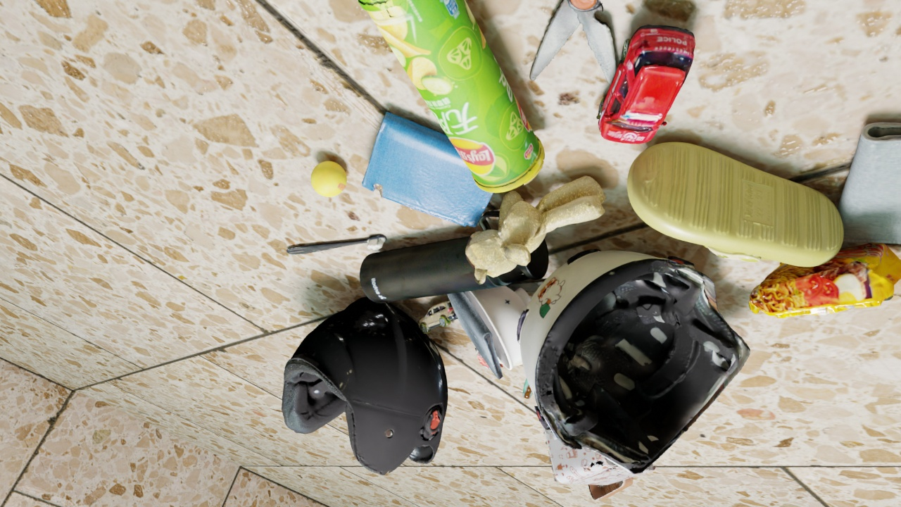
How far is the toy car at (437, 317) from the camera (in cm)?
93.0
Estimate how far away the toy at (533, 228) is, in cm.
65.7
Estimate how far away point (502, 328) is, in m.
0.784
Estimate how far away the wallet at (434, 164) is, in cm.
67.2
